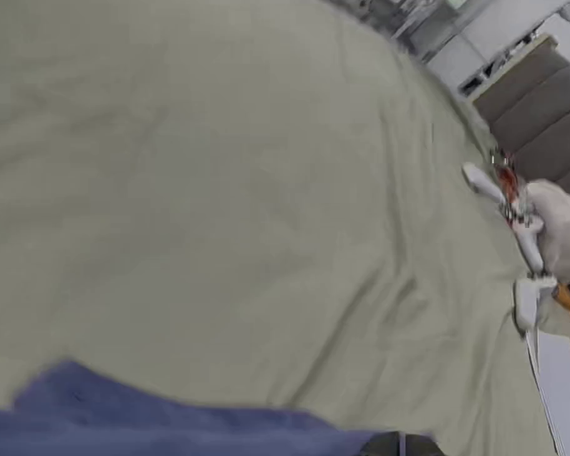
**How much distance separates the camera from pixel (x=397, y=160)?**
45.1cm

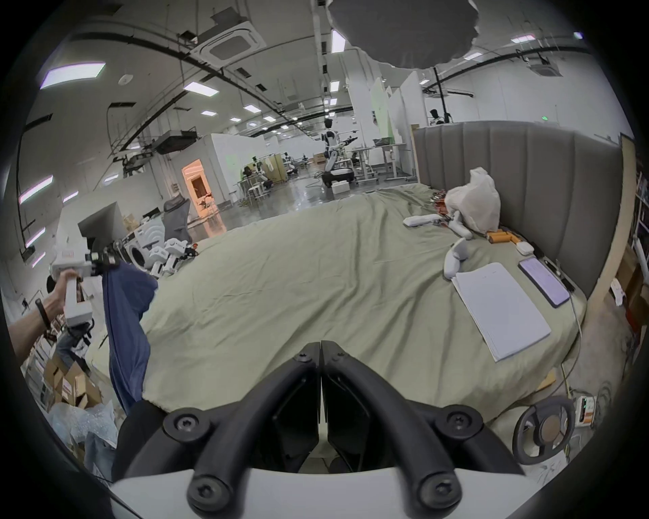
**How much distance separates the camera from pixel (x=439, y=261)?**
42.9cm

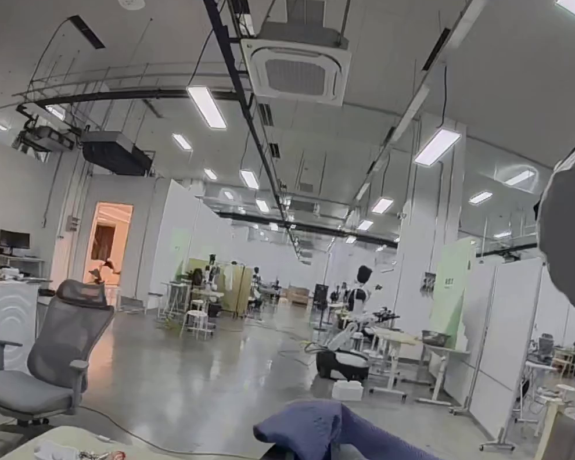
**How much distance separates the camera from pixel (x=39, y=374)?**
144.6cm

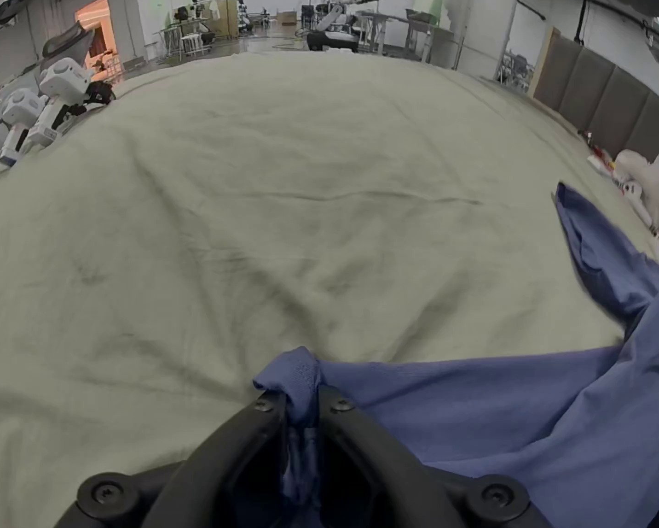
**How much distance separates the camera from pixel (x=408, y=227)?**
15.8cm

